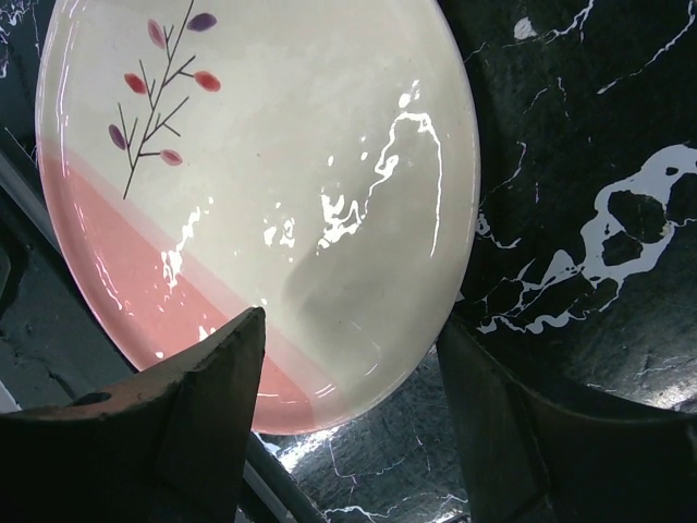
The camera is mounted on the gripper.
fingertips → the large white plate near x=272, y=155: 7 centimetres
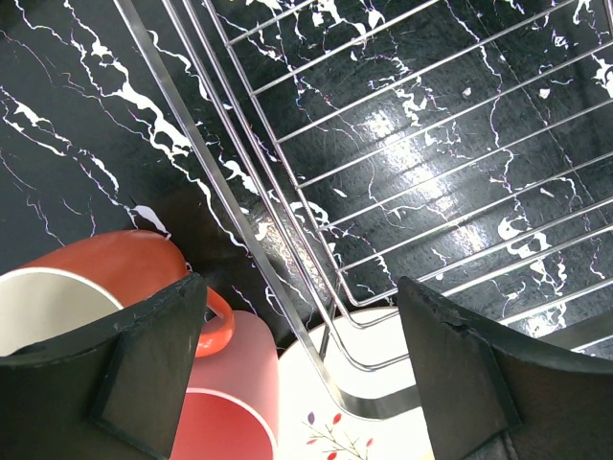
fingertips → the handle: 7 centimetres
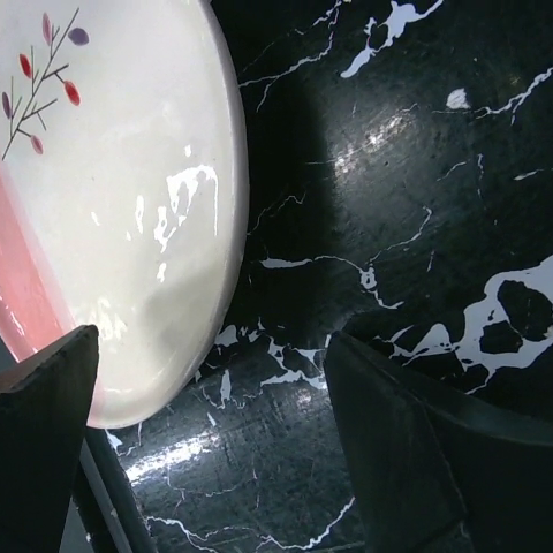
fingertips → the large white plate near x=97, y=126: 10 centimetres
